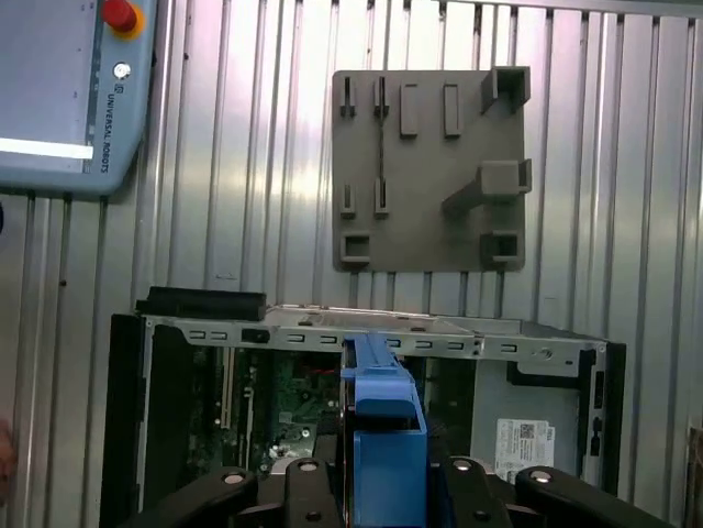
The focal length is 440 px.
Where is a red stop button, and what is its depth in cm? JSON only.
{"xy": [115, 17], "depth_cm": 41.6}
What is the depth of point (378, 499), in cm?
12.2
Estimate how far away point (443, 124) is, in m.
0.466
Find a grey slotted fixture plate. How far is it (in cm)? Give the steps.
Pixel: (433, 171)
Edges: (431, 71), (432, 269)
Size in the image = √((432 - 431)² + (269 - 71)²) = 198 px
Real size ≈ 21.3 cm
Depth = focal length · real size / size in the image = 440 · 21.3 / 198 = 47.3 cm
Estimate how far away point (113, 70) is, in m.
0.434
